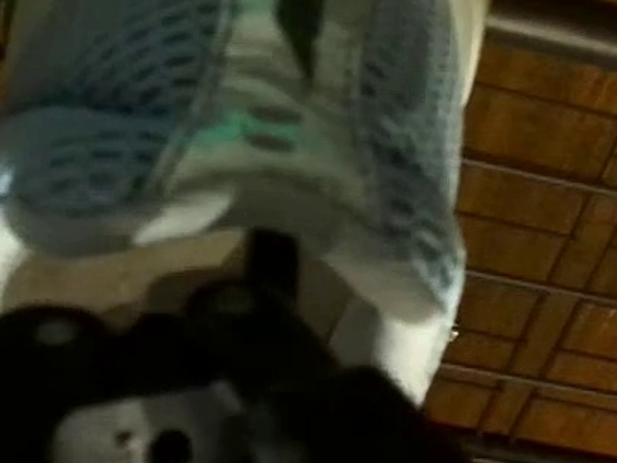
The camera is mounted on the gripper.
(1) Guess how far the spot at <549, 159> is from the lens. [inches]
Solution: approx. 25 in
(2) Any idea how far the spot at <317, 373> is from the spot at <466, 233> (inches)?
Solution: approx. 22 in
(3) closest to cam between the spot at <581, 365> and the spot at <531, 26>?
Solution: the spot at <531, 26>
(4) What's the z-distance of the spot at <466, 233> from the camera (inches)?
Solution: approx. 26 in
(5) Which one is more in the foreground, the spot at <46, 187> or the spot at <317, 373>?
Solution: the spot at <317, 373>
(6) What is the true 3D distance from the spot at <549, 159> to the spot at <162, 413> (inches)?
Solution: approx. 21 in
